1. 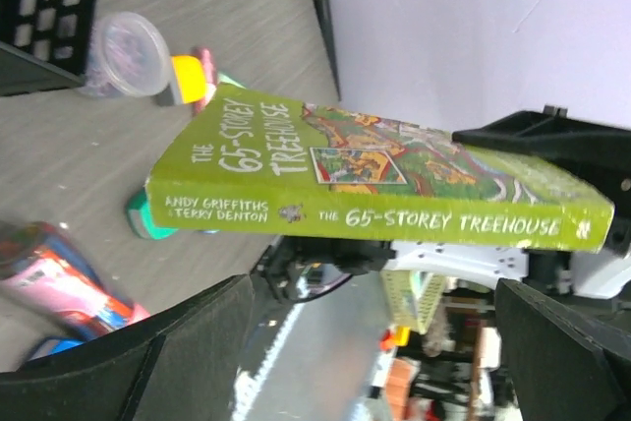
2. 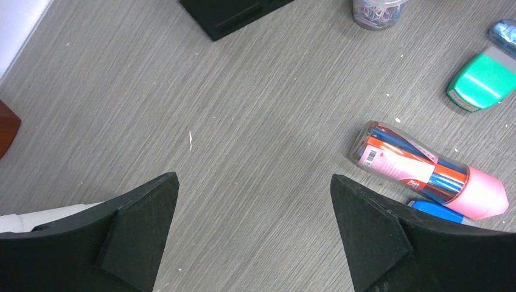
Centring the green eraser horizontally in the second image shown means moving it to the left.
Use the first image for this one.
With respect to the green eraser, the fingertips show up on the right side of the frame.
